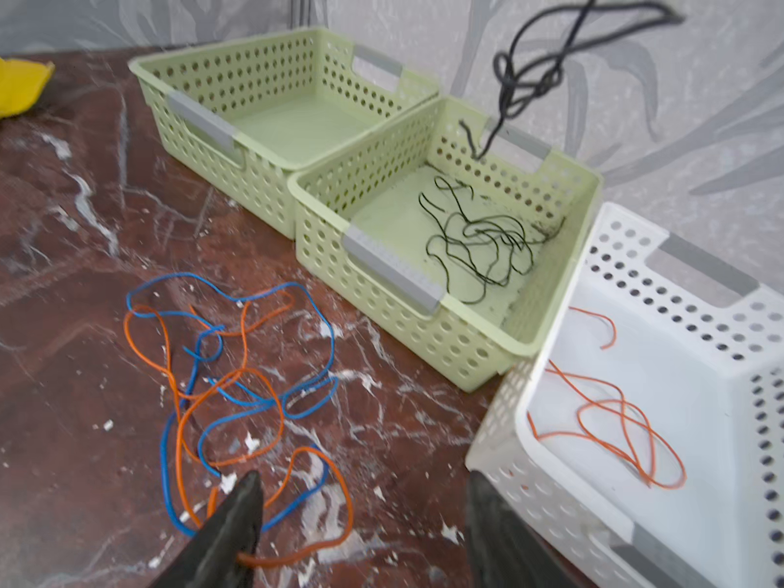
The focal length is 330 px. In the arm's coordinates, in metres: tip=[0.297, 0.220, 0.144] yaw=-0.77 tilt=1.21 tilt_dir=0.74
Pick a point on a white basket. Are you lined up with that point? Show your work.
White basket: pixel (732, 378)
Spot straight below the gripper: (324, 551)
Error right in the image ≈ 0.396 m
Error up in the image ≈ 0.143 m
Image right, in the arm's axes = (cos(yaw), sin(yaw)) = (cos(-0.77), sin(-0.77)) = (0.718, -0.696)
Image up, in the arm's axes = (-sin(yaw), cos(yaw)) = (0.696, 0.718)
Move = error right × image right + error up × image up = 0.396 × (0.718, -0.696) + 0.143 × (0.696, 0.718) = (0.384, -0.173) m
Goal = tip + move = (0.297, 0.220) + (0.384, -0.173) = (0.681, 0.047) m
Distance to move = √(0.384² + (-0.173)²) = 0.421 m
Lined up (within 0.02 m)? 0.421 ≥ 0.02, so no
